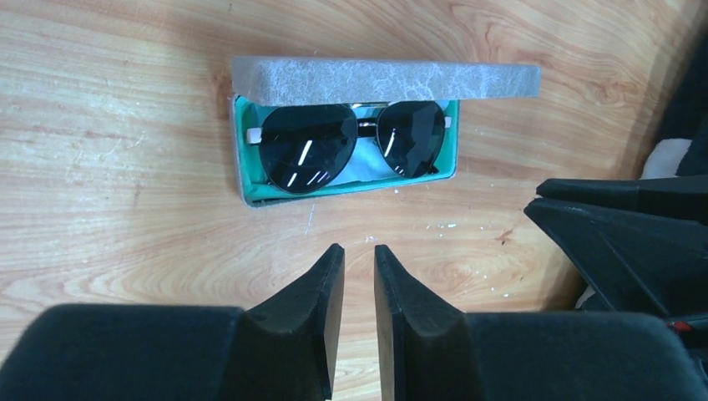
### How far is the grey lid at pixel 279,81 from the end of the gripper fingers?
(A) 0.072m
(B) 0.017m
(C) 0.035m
A

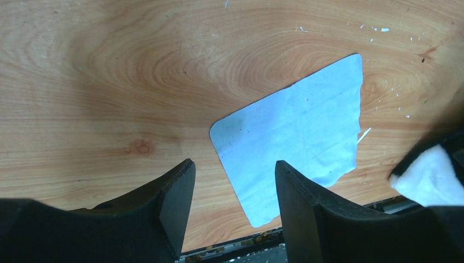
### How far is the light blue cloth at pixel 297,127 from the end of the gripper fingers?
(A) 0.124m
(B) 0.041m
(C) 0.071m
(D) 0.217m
C

